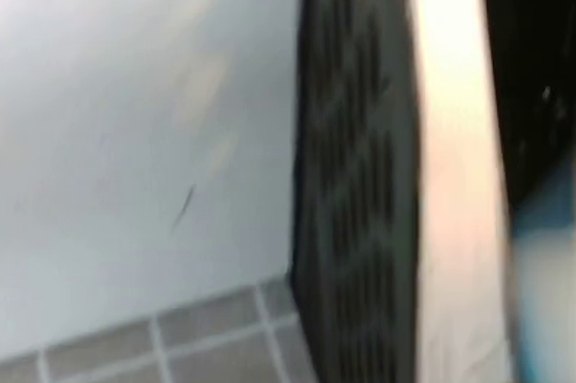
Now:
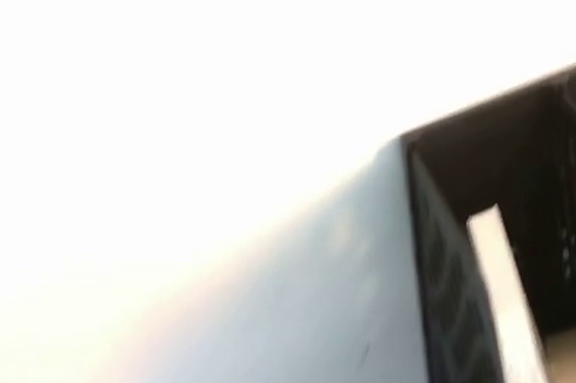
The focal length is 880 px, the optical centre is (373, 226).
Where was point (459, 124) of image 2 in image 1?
out of view
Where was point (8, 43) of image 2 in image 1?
out of view
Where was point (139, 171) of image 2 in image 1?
out of view
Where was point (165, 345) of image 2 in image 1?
out of view
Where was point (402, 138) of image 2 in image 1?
out of view
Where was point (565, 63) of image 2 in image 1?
out of view
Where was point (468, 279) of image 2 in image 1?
[390, 84]
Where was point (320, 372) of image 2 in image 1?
[100, 217]
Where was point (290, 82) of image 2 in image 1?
out of view
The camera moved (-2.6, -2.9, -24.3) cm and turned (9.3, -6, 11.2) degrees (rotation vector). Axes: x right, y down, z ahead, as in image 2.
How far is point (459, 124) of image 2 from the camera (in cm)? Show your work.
Same point in image 1: out of view, so can't triangulate
Estimated depth: about 45.5 cm
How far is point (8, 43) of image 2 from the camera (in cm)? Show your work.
Same point in image 1: out of view, so can't triangulate
Estimated depth: about 31.6 cm
